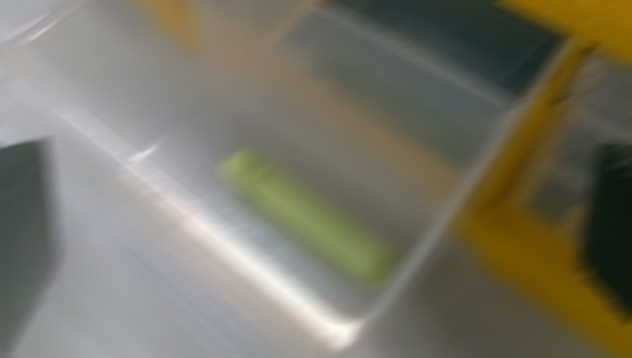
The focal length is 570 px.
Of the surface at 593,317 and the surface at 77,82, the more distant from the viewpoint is the surface at 593,317.
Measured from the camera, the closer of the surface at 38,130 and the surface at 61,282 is the surface at 38,130.
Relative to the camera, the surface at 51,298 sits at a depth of 21.2 cm.
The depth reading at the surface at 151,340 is 20.6 cm.
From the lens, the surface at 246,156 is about 20.3 cm away.
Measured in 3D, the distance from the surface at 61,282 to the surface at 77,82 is 8.8 cm.
